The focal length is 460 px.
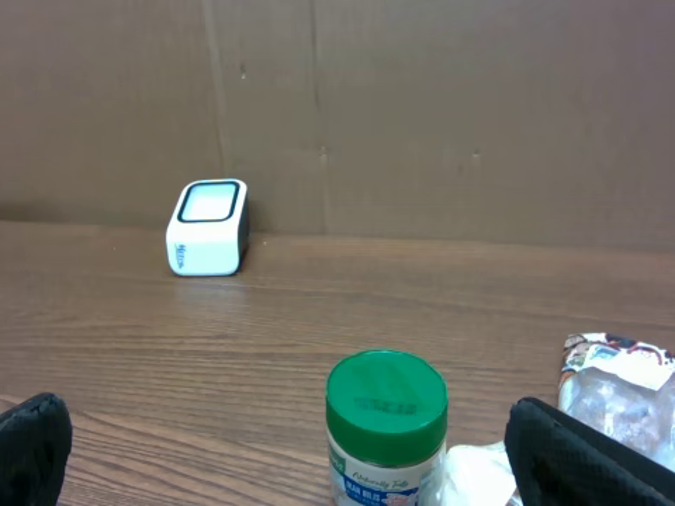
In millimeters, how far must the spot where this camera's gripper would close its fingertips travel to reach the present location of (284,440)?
250

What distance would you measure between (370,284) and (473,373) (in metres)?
0.17

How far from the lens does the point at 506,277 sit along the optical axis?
52.5 centimetres

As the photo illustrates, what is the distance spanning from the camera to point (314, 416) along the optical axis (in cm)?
34.3

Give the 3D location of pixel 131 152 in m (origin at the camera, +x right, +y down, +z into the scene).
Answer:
(-0.319, -0.156, 0.676)

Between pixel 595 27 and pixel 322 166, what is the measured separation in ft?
1.09

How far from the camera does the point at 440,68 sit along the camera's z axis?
53.7cm

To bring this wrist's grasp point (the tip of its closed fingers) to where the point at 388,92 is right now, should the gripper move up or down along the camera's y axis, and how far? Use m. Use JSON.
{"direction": "up", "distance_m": 0.229}

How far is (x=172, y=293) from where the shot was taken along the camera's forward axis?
1.698ft

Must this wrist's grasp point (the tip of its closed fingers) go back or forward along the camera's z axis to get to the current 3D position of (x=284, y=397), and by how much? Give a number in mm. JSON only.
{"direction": "forward", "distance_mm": 267}

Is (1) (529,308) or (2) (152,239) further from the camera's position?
(2) (152,239)

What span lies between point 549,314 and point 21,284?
0.62 meters

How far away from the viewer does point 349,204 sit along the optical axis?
631 millimetres

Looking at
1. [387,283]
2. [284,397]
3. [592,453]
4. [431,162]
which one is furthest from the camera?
[431,162]

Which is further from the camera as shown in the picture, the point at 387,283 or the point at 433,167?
the point at 433,167

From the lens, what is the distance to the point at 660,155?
53.1cm

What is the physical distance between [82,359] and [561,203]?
0.56m

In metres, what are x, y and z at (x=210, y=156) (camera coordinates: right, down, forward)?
(-0.185, -0.140, 0.647)

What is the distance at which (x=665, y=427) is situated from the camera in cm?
29.8

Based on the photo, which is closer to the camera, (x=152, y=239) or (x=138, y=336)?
(x=138, y=336)

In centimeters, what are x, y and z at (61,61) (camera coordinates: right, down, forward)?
(-41.2, -28.7, 63.7)

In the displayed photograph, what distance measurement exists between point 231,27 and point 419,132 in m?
0.27

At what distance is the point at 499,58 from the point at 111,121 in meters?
0.54

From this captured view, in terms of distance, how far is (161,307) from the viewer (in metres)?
0.49

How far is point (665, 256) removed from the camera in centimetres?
55.7

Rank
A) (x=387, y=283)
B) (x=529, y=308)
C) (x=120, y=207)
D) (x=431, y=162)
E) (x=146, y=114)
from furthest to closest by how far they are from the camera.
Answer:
(x=120, y=207) > (x=146, y=114) > (x=431, y=162) > (x=387, y=283) > (x=529, y=308)

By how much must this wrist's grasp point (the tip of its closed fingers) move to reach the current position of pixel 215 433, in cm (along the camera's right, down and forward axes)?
(-8.0, 9.8, 23.3)
